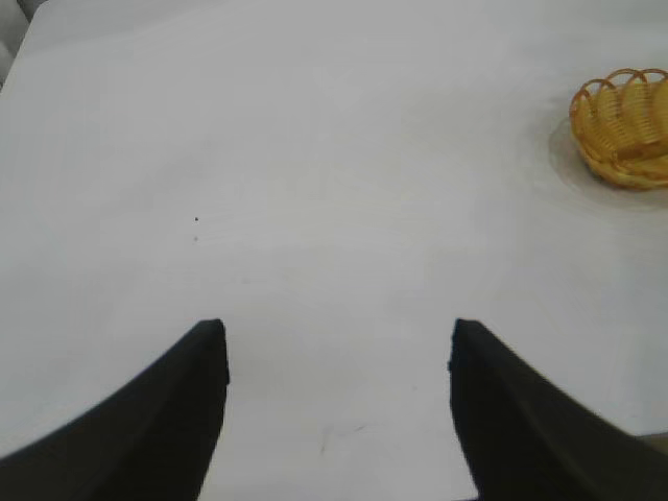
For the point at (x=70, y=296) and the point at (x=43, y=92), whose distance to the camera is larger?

The point at (x=43, y=92)

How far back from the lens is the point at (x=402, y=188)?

17.8 inches

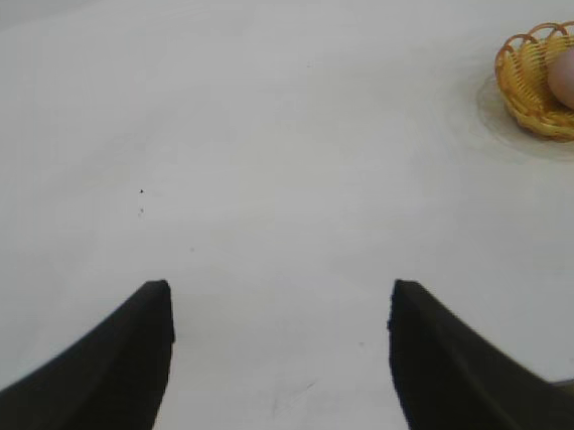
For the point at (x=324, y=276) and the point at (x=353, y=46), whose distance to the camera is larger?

The point at (x=353, y=46)

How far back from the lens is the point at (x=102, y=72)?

20.4 inches

